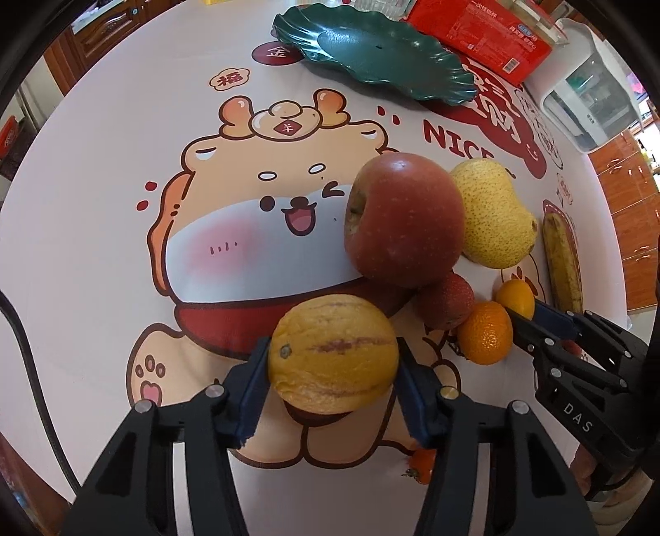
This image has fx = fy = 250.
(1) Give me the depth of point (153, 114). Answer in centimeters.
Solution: 13.6 cm
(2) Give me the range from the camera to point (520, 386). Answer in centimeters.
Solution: 15.6 cm
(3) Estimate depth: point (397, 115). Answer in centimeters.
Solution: 18.0 cm
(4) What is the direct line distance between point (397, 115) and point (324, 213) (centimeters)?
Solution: 12.5 cm
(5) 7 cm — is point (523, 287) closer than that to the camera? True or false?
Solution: False
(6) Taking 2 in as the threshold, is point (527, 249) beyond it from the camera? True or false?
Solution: True
